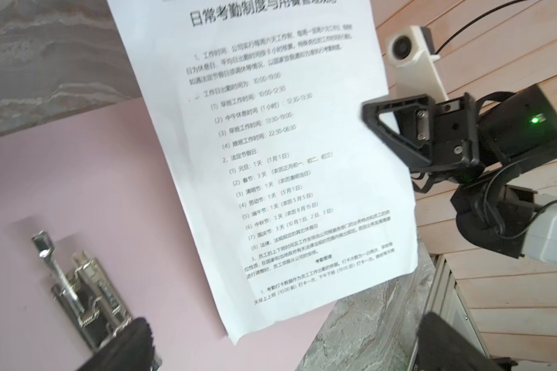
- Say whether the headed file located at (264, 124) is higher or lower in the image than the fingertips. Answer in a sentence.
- The headed file located at (264, 124) is higher in the image.
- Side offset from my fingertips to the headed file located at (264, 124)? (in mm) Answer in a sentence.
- Measured left/right from the fingertips, the headed file located at (264, 124) sits 13mm to the left.
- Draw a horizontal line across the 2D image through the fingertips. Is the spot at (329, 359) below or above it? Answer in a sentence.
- In the 2D image, the spot at (329, 359) is below the fingertips.
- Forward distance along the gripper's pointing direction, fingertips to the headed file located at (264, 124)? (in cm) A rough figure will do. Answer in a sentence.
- Moving straight along its axis, the tool tip reaches the level of the headed file located at (264, 124) after 15cm.
